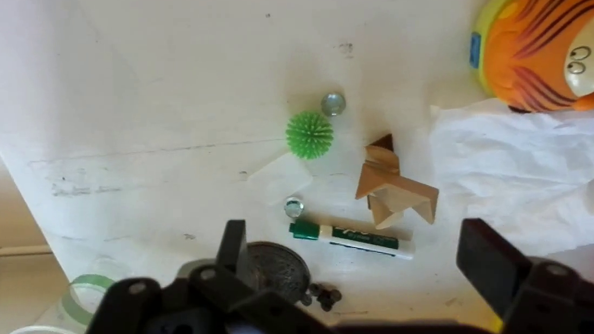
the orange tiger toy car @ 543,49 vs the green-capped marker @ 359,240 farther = green-capped marker
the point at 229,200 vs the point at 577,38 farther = point at 229,200
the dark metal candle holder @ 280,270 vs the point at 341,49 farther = dark metal candle holder @ 280,270
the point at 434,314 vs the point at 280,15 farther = point at 434,314
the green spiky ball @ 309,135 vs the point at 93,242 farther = point at 93,242
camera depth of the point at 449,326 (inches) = 3.8
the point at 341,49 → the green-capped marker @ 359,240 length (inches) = 6.9
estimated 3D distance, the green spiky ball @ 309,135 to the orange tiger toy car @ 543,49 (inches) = 6.2
